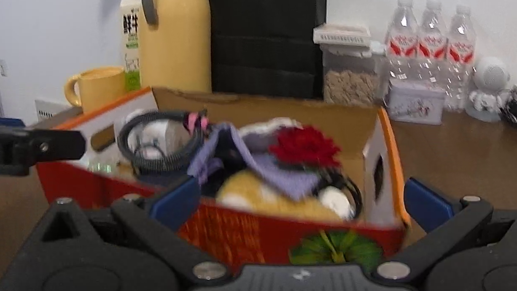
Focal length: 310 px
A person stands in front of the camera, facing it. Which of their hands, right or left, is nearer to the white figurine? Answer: left
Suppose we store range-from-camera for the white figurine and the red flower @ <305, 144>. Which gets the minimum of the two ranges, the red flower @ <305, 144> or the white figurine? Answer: the red flower
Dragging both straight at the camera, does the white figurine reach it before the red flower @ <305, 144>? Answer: no
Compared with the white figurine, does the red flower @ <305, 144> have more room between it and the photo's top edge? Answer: yes
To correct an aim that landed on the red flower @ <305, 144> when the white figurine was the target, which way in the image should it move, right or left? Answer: right
